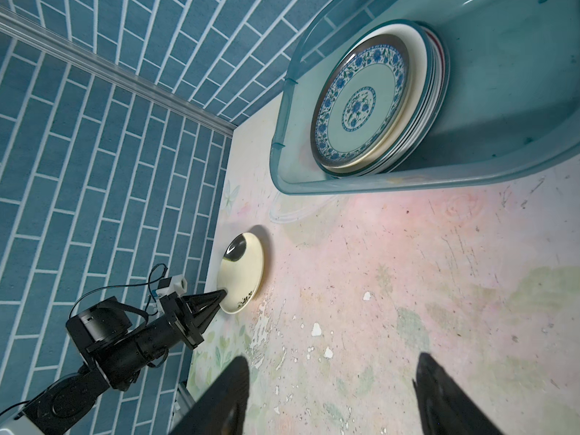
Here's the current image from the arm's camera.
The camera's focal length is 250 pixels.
Determine the left-right offset of the plastic bin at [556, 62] from the fingertips. (in inches)
7.7 in to the right
Along the line the hand is pointing, how far ahead of the fingertips does the plastic bin lie? (in inches)
7.3 in
Based on the wrist camera, what up or down move of the end effector aligns it with the plastic bin? (in inches)
4.3 in up
